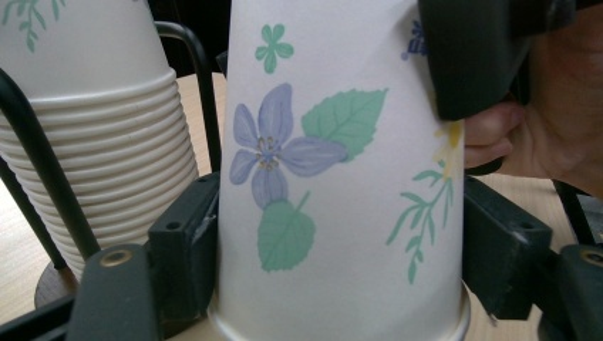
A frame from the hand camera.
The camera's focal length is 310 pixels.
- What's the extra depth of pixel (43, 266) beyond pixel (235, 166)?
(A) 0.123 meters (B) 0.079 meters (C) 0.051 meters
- A
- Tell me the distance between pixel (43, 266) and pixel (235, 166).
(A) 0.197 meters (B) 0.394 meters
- A
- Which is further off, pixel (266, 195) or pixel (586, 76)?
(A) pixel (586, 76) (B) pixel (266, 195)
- A
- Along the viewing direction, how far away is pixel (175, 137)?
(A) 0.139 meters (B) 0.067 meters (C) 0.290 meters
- A
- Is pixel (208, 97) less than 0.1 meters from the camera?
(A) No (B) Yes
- A
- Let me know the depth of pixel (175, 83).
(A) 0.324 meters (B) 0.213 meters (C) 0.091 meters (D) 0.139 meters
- D
